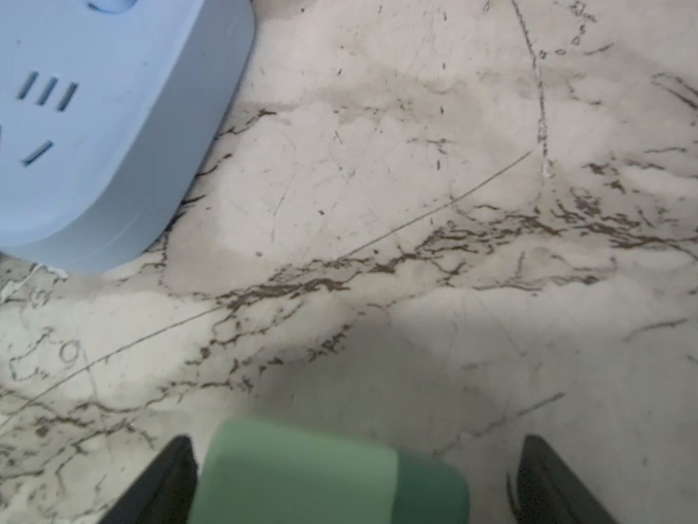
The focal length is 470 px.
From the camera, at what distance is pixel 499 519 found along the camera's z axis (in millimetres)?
104

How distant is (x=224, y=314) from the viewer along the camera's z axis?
0.125 m

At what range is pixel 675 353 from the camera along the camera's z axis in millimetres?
104

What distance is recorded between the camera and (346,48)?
0.135 meters

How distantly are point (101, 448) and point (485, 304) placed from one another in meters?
0.098

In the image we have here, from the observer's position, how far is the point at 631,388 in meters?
0.104

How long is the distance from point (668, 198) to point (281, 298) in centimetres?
9.7

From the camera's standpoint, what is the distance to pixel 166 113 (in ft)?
0.369

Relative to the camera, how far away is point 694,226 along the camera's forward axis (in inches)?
4.25

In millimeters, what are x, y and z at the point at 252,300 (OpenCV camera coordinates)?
(-25, 8, 124)

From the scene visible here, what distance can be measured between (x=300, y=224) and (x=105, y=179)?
1.85 inches

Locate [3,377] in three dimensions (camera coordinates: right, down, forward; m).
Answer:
(-0.092, 0.028, 0.133)

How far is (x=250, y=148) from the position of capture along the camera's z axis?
134 mm

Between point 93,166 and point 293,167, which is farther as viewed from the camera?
point 293,167

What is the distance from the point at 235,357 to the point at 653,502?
0.095 meters

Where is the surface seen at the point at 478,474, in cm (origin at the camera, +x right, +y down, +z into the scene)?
(2.8, 4.2, 10.7)

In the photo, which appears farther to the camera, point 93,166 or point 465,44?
point 465,44

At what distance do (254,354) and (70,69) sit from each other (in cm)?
8.0

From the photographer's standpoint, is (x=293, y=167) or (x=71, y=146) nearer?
(x=71, y=146)

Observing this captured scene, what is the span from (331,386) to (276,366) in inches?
0.56

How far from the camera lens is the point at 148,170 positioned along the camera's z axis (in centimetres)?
11.4
